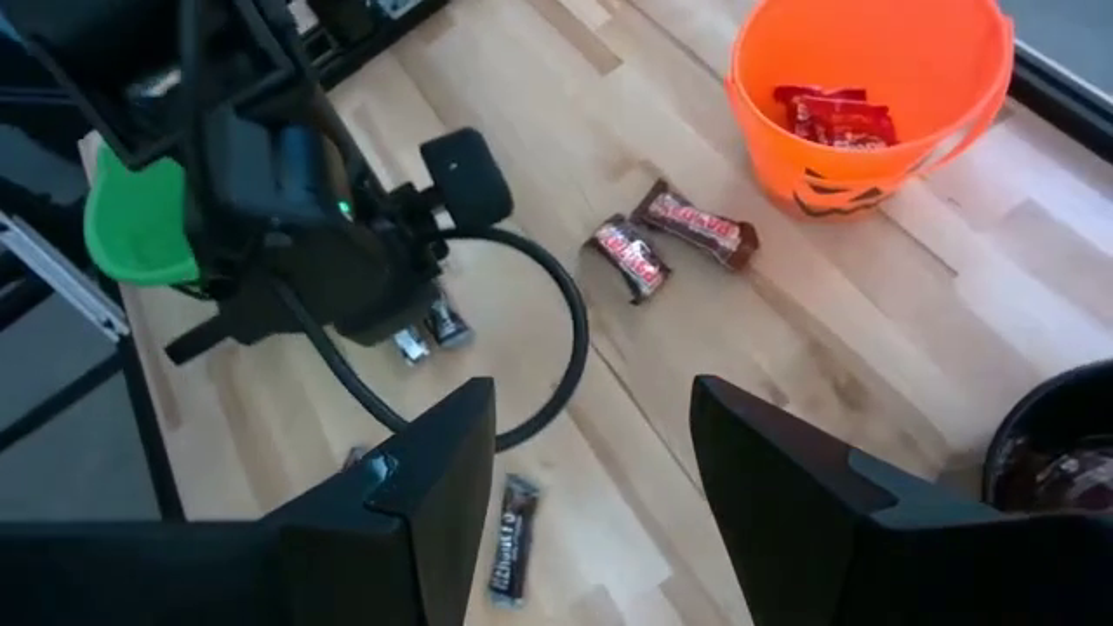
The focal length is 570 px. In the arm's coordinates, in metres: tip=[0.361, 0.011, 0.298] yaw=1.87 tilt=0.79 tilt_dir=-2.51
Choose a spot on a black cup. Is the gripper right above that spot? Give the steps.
Black cup: at (1053, 454)
Where the gripper would land: (710, 497)
Error right in the image ≈ 0.183 m
Error up in the image ≈ 0.017 m
Image right, in the arm's axes = (cos(yaw), sin(yaw)) = (cos(1.87), sin(1.87)) = (-0.295, 0.956)
Image up, in the arm's axes = (-sin(yaw), cos(yaw)) = (-0.956, -0.295)
Move = error right × image right + error up × image up = 0.183 × (-0.295, 0.956) + 0.017 × (-0.956, -0.295) = (-0.070, 0.170) m
Goal = tip + move = (0.361, 0.011) + (-0.070, 0.170) = (0.291, 0.181) m
Length of the move = √((-0.070)² + 0.170²) = 0.184 m
Lined up (within 0.02 m)? 0.184 ≥ 0.02, so no
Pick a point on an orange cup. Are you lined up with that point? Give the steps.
Orange cup: at (870, 87)
Where the gripper would land: (710, 497)
Error right in the image ≈ 0.145 m
Error up in the image ≈ 0.289 m
Image right, in the arm's axes = (cos(yaw), sin(yaw)) = (cos(1.87), sin(1.87)) = (-0.295, 0.956)
Image up, in the arm's axes = (-sin(yaw), cos(yaw)) = (-0.956, -0.295)
Move = error right × image right + error up × image up = 0.145 × (-0.295, 0.956) + 0.289 × (-0.956, -0.295) = (-0.319, 0.053) m
Goal = tip + move = (0.361, 0.011) + (-0.319, 0.053) = (0.042, 0.064) m
Length of the move = √((-0.319)² + 0.053²) = 0.323 m
Lined up (within 0.02 m)? 0.323 ≥ 0.02, so no
